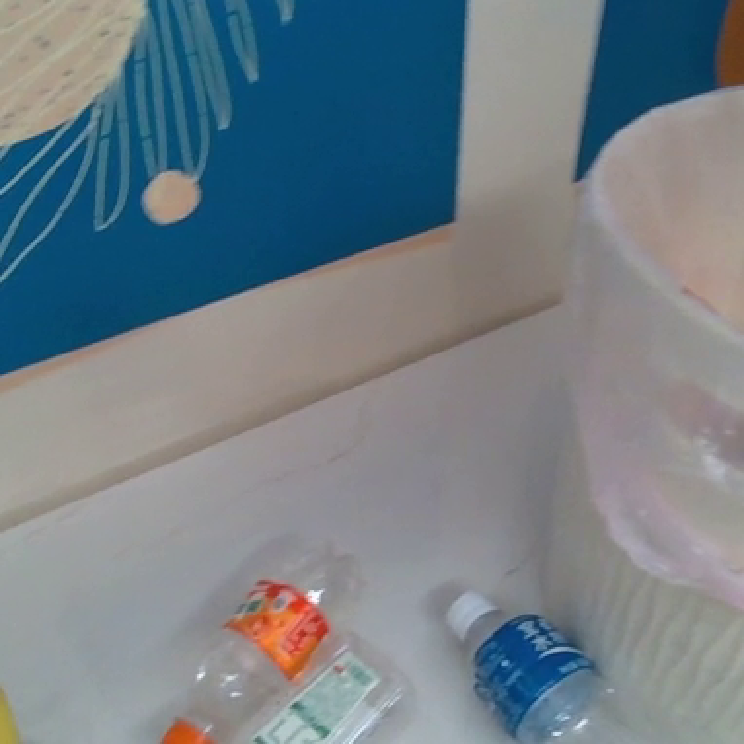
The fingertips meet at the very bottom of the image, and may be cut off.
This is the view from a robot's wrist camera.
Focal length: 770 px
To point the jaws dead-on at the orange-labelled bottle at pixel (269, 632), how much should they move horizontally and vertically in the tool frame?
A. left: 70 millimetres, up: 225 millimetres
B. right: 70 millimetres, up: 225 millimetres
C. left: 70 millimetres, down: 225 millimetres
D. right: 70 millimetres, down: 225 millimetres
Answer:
C
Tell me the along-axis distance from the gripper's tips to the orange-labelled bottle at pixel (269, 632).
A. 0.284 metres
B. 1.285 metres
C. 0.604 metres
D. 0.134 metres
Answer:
A
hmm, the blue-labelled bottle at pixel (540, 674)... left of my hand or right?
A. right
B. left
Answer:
A
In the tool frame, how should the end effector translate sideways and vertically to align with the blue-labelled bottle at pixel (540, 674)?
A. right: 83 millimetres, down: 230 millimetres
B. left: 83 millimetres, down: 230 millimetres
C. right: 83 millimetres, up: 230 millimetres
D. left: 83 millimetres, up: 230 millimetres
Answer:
A
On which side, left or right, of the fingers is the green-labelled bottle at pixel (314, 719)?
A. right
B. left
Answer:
B
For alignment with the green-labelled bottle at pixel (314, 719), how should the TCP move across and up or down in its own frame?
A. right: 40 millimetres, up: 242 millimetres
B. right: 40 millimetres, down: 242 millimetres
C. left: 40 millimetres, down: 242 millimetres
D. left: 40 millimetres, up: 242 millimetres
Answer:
C
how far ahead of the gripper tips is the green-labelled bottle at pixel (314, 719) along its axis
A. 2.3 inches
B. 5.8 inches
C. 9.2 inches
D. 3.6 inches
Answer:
C
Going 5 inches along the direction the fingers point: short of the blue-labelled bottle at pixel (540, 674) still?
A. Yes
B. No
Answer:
A
